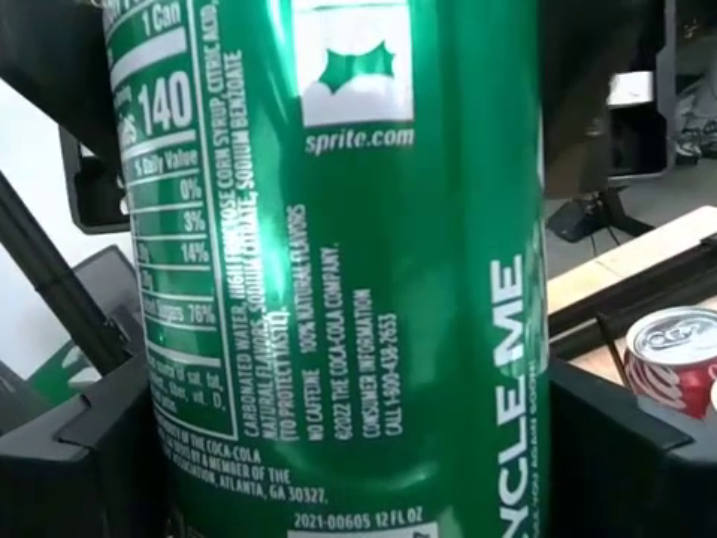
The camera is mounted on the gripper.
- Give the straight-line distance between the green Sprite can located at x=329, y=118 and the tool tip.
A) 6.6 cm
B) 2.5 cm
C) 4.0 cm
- A
